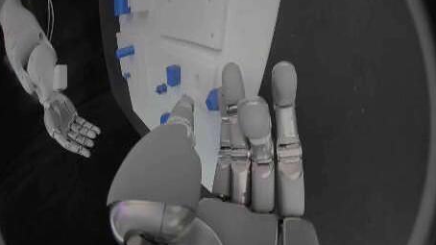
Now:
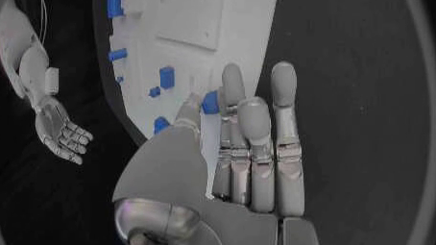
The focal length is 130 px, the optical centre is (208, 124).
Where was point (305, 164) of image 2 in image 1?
[305, 164]
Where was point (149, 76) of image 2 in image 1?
[155, 73]
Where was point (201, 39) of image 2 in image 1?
[206, 39]
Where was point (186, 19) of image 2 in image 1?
[192, 19]
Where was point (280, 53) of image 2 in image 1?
[283, 54]
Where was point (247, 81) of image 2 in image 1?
[248, 80]
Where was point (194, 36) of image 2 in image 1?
[199, 36]
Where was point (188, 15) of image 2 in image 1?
[194, 16]
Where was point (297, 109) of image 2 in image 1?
[297, 108]
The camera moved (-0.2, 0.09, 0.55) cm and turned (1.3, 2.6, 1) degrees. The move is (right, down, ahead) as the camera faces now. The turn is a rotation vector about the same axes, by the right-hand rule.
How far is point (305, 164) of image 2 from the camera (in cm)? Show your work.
In image 1: (305, 164)
Lens distortion: too large to triangulate
Depth ≈ 12.1 cm
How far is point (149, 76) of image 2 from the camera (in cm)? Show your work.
In image 1: (155, 73)
Lens distortion: too large to triangulate
Depth ≈ 22.6 cm
